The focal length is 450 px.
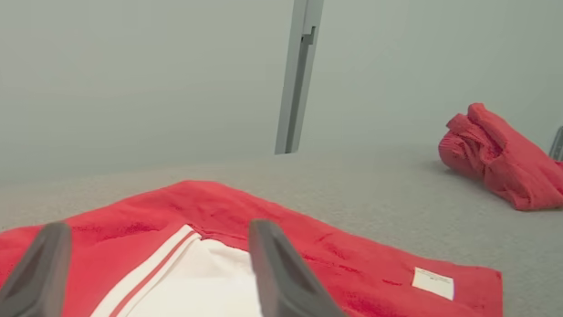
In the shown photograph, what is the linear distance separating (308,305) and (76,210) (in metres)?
0.372

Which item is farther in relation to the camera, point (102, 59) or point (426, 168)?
point (102, 59)

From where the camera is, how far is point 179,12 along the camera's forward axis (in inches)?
30.86

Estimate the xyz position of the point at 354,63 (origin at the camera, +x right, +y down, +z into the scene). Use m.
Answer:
(0.144, -0.197, 1.031)

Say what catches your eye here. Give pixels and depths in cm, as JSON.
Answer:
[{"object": "red garment", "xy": [386, 310], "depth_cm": 30.0}]

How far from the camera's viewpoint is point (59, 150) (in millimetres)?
743

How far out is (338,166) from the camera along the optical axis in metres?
0.594

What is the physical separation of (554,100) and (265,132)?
0.915 meters

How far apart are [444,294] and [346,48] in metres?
0.750

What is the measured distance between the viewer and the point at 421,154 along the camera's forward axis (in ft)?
2.230

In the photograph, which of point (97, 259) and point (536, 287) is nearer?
point (97, 259)

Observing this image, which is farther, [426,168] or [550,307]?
[426,168]

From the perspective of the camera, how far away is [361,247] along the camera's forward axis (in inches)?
15.01

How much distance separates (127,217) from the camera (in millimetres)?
322

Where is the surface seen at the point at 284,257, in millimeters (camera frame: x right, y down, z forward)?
(0, 20, 93)

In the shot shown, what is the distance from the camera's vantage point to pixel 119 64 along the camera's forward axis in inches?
29.66

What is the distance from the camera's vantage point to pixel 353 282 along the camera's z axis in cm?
32.4

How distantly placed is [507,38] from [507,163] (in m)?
0.816
